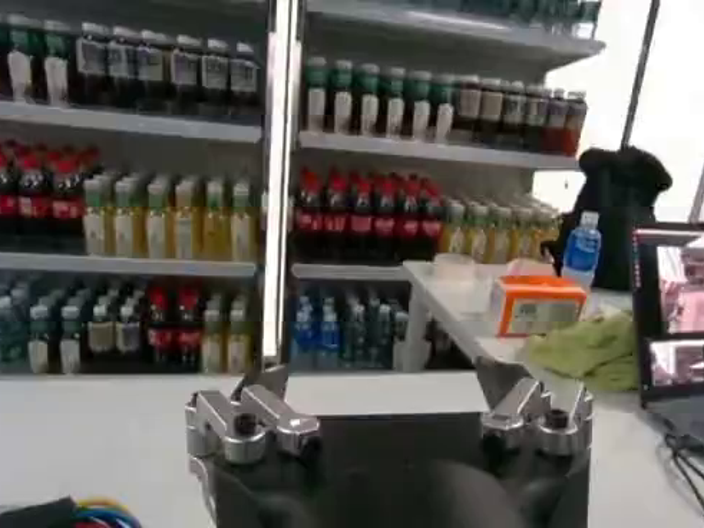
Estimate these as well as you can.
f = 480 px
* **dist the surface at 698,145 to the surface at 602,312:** 5.7 ft
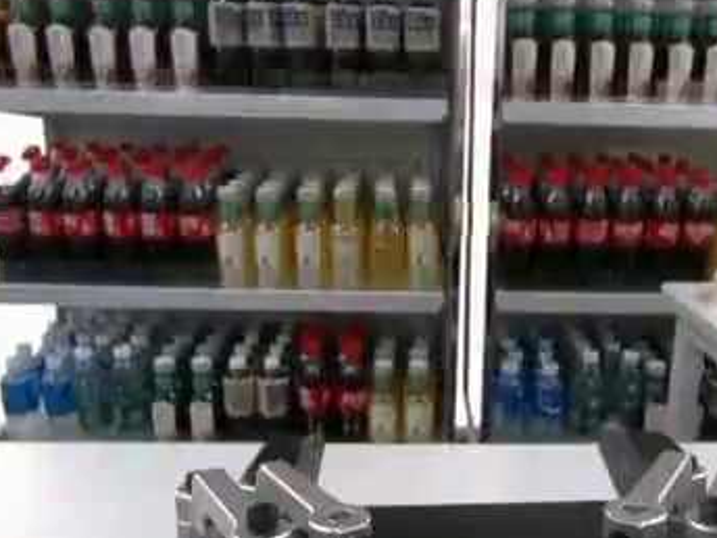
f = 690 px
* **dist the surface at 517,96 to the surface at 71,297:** 3.0 ft
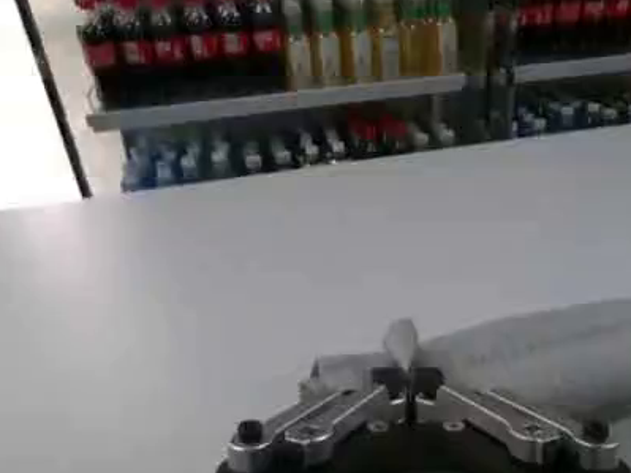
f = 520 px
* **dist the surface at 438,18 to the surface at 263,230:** 3.3 ft
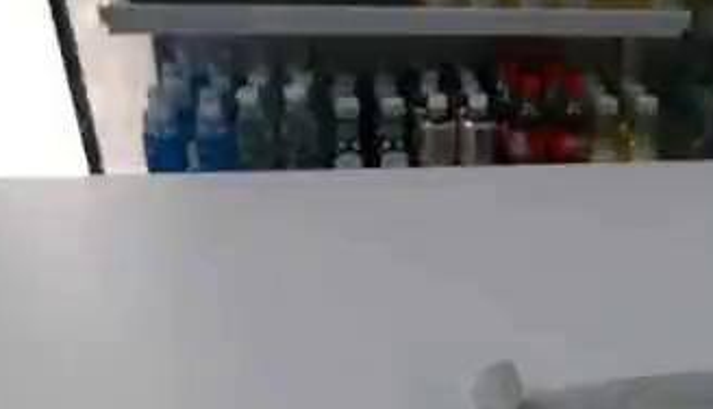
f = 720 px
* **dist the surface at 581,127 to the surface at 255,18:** 1.8 ft
